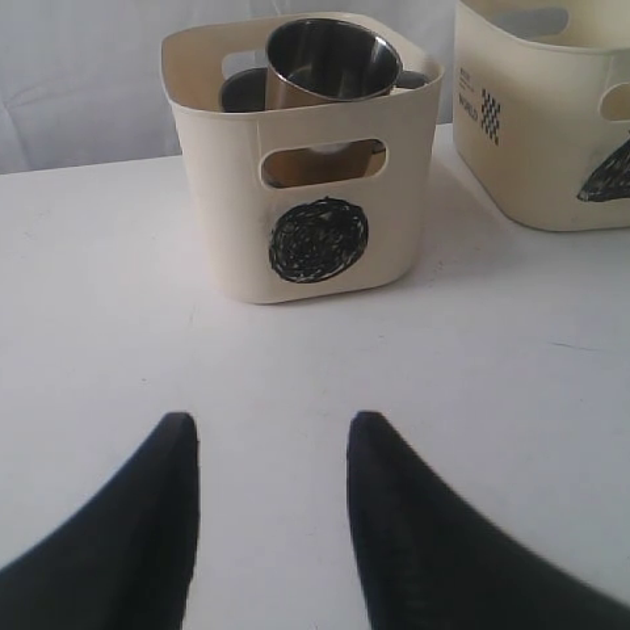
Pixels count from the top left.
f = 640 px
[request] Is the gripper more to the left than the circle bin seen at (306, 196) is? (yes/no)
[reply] yes
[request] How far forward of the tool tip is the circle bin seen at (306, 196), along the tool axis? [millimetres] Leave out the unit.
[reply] 335
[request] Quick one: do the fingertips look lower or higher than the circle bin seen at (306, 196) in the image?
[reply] lower
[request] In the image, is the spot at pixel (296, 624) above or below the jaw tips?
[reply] below
